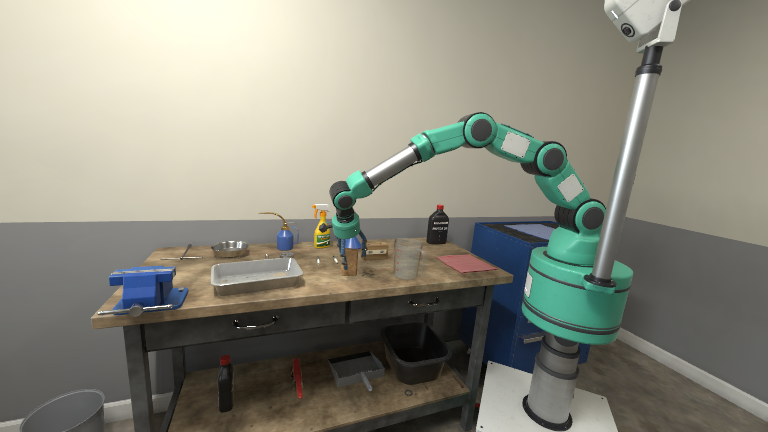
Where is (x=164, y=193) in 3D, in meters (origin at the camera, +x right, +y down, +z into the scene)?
(-0.985, -0.101, 1.403)

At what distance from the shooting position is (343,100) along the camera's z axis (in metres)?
1.59

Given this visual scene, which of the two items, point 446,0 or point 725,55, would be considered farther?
point 725,55

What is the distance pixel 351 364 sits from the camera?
1681 millimetres

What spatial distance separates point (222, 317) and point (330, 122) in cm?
102.0

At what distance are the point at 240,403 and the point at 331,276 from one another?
0.74m

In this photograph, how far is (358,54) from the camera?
5.154 ft

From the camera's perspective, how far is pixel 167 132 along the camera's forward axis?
1.36 meters

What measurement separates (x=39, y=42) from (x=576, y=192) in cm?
204.3

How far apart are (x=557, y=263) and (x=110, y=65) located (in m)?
1.90

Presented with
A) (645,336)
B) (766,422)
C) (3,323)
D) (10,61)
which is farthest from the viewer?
(645,336)

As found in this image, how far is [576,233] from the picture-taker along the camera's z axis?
45.83 inches

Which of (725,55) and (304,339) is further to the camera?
(725,55)

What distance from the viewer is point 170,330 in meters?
0.99

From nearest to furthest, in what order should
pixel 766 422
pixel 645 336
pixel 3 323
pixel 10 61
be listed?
1. pixel 10 61
2. pixel 3 323
3. pixel 766 422
4. pixel 645 336

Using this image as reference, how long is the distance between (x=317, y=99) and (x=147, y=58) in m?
0.69

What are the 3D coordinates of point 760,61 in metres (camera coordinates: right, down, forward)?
(2.230, -0.915, 1.852)

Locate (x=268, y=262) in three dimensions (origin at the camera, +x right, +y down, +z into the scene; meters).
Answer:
(-0.456, 0.184, 1.234)

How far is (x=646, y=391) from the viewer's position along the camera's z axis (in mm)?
2006

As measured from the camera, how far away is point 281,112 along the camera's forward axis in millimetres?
1502

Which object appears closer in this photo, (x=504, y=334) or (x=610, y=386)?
(x=504, y=334)

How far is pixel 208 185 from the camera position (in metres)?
1.46

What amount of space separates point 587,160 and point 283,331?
2.37 m
